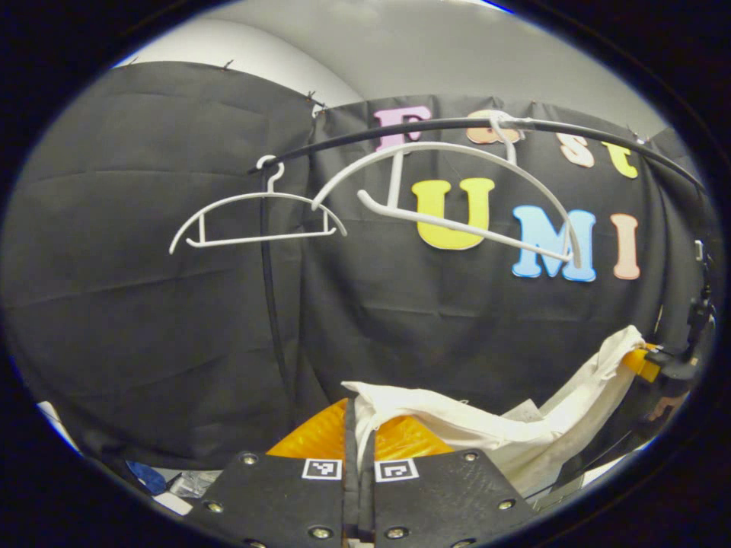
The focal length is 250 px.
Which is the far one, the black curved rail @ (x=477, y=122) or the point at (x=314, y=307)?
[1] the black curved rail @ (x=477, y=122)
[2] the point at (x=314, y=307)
2
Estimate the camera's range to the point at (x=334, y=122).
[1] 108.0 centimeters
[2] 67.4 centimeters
1
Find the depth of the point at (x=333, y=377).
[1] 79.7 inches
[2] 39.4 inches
2
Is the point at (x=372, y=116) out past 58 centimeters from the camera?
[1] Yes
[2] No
1
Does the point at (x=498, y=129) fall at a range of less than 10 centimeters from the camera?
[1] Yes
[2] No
2
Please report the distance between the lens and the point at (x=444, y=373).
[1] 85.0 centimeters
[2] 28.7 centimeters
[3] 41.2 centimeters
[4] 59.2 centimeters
1
